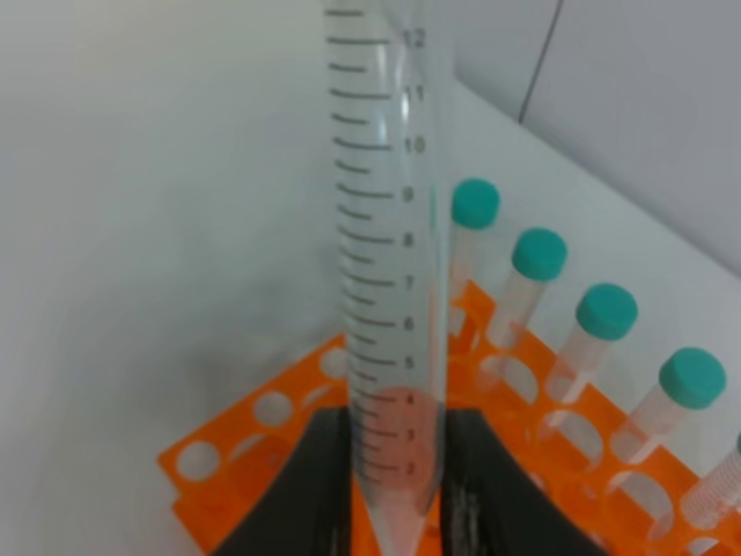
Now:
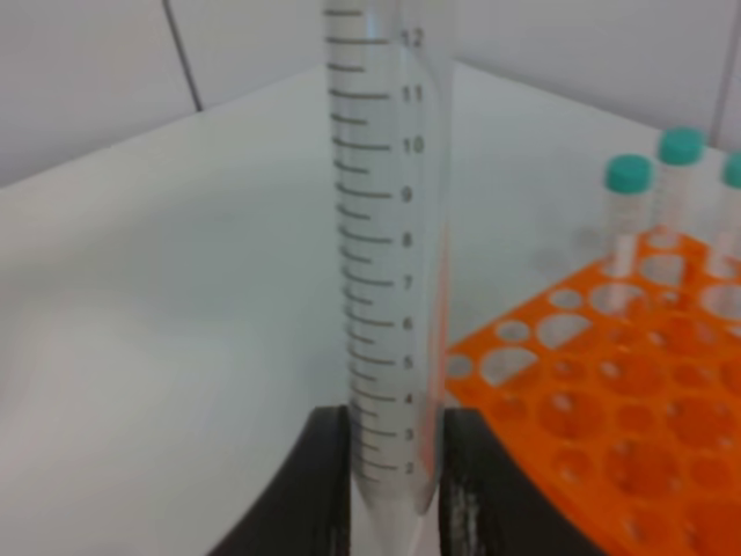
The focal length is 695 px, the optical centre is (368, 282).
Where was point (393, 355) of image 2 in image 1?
moved
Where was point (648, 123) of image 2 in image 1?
[463, 80]
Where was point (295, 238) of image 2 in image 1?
[26, 189]
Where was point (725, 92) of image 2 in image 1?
[543, 71]
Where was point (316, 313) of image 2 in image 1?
[42, 310]
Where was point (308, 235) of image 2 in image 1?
[44, 187]
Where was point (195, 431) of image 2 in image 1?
out of view
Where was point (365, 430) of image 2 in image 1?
moved
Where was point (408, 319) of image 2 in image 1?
moved
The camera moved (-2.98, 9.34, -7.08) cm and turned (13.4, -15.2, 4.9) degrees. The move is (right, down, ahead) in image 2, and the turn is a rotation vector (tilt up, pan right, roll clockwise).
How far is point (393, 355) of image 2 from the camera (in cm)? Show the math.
Same point in image 1: it moved, so can't triangulate
Depth by eye ~ 10.4 cm
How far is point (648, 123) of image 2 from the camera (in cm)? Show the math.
Same point in image 1: (463, 80)
Lens distortion: small
Corrected for the turn = (463, 80) rotated by (-13.4, 15.2, -4.9) degrees = (643, 225)
Shift in y = 225 - 123 = 102 px
Pixels from centre = 225 - 282 = -57 px
Depth = (focal length * move down - pixels from centre * move ahead) / shift = (695 * 9.34 - (-57) * (-7.08)) / 102 = (6491.3 - 403.56) / 102 = 6087.74 / 102 = 59.7 cm
